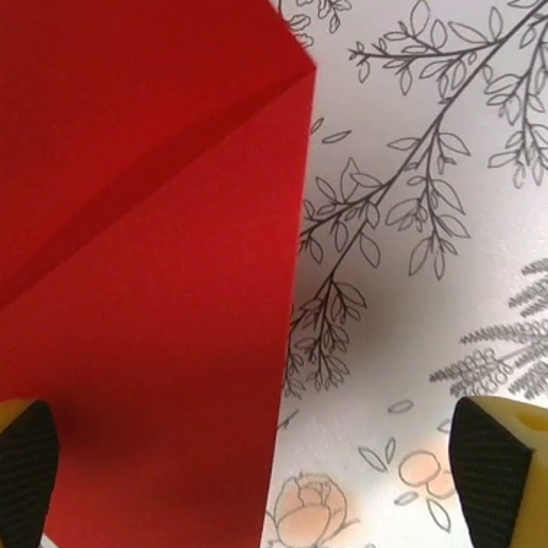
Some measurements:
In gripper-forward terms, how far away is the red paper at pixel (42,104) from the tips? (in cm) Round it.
The axial distance from the jaws to the red paper at pixel (42,104) is 3 cm.
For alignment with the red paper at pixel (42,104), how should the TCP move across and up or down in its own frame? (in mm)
Aligning the claw with the red paper at pixel (42,104) in gripper coordinates takes 38 mm left and 46 mm up.
